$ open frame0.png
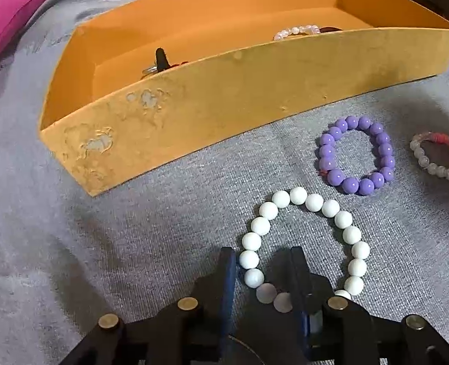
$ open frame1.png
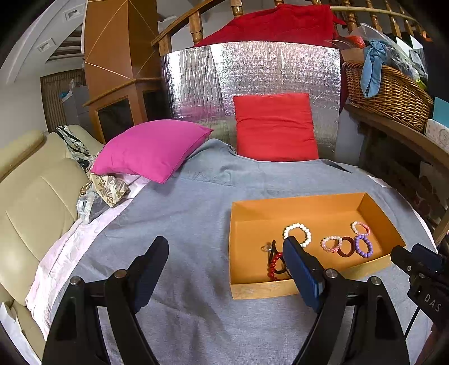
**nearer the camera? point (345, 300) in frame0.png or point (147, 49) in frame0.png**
Point (345, 300) in frame0.png.

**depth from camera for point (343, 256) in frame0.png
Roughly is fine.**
0.12 meters.

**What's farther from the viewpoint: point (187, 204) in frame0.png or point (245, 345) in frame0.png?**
Point (187, 204) in frame0.png.

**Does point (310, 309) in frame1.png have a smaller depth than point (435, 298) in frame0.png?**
No.

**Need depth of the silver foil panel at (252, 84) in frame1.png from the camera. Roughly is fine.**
0.78 meters.

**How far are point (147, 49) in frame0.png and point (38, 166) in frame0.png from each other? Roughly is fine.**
0.17 meters.

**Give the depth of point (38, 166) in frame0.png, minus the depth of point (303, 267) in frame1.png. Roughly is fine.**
0.11 meters.

